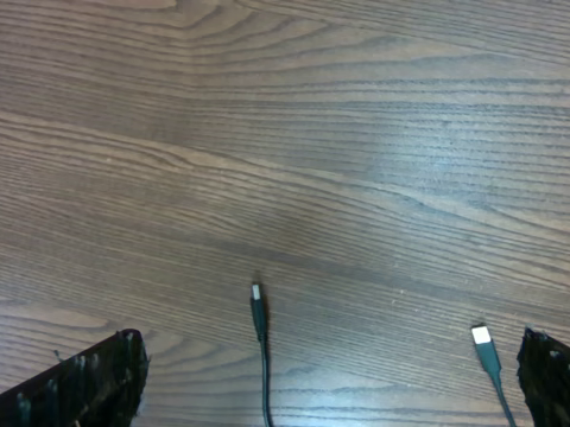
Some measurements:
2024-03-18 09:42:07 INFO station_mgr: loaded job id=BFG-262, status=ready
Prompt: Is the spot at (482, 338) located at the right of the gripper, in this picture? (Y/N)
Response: Y

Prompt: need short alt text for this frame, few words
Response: Two cable ends on a wood-grain surface

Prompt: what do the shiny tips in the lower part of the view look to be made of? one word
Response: Metal

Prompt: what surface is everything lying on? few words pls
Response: Brown wood-grain tabletop

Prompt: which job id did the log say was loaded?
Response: BFG-262

